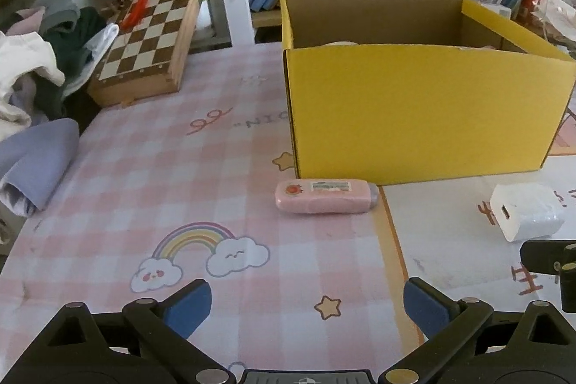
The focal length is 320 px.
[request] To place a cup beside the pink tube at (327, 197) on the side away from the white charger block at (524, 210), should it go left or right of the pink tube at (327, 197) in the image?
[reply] left
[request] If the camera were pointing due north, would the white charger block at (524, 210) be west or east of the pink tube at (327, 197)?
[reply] east
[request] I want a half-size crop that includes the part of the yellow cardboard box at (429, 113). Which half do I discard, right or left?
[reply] left
